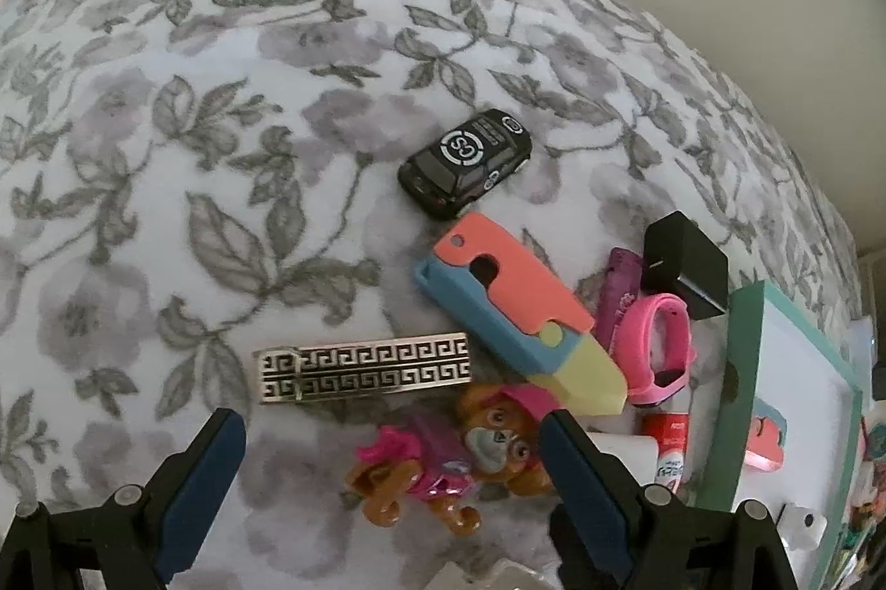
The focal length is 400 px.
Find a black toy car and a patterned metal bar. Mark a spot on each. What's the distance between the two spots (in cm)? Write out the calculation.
Black toy car: pixel (466, 163), depth: about 15.2 cm
Patterned metal bar: pixel (363, 372), depth: about 14.1 cm
Difference across the image: about 9.2 cm
Depth difference = 15.2 - 14.1 = 1.1 cm
Distance = sqrt(difference across the image^2 + depth difference^2) = sqrt(9.2^2 + 1.1^2) = 9.3 cm
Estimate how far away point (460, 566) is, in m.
0.141
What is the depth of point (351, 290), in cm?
16.2
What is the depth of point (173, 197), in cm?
16.2
